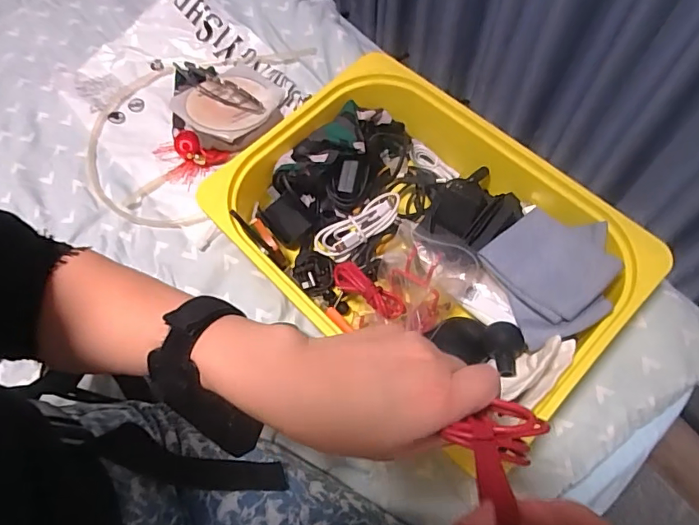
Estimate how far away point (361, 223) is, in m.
0.549
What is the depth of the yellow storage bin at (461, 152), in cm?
53.0
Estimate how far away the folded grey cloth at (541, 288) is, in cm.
48.4
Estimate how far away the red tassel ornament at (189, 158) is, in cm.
62.7
